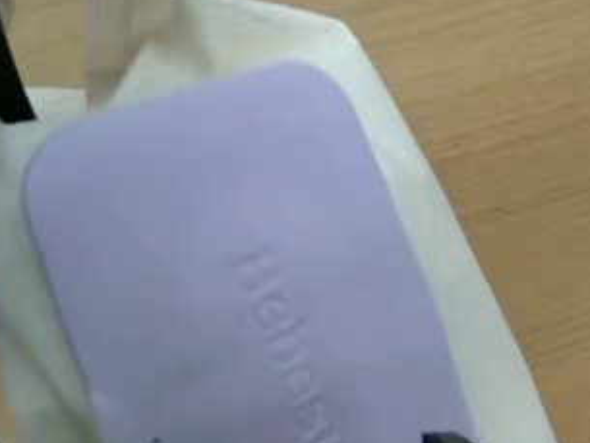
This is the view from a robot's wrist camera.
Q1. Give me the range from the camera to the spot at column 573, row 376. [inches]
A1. Close to 9.5 in.

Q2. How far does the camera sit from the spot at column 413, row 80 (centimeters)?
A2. Estimated at 25.9 cm.

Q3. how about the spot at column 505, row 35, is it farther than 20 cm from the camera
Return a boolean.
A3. true

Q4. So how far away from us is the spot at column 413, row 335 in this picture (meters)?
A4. Close to 0.161 m.

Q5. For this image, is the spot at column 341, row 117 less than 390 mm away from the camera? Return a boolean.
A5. true

